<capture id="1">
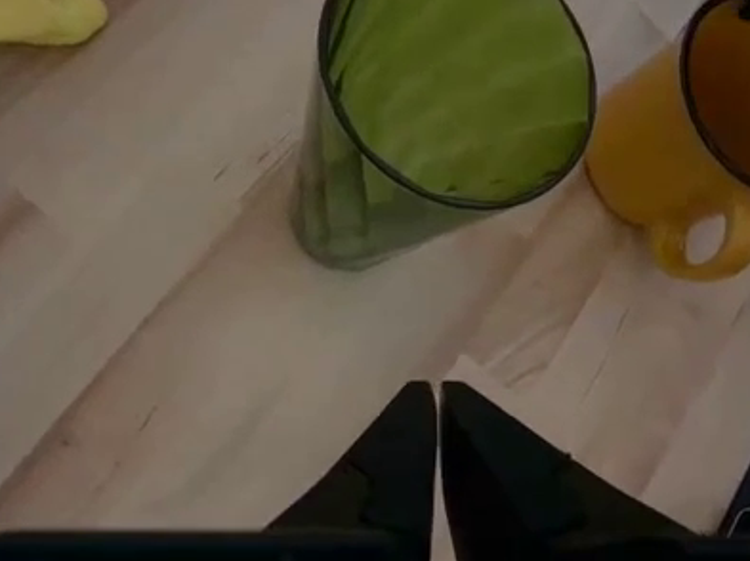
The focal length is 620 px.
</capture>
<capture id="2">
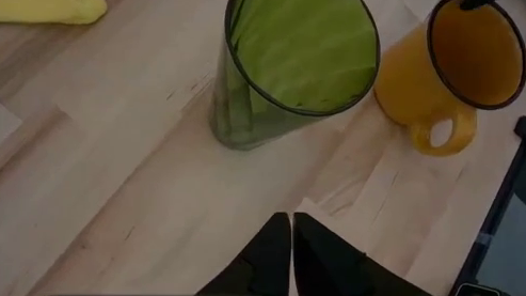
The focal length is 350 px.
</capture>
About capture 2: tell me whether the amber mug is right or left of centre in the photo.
Right.
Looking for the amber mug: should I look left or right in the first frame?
Right.
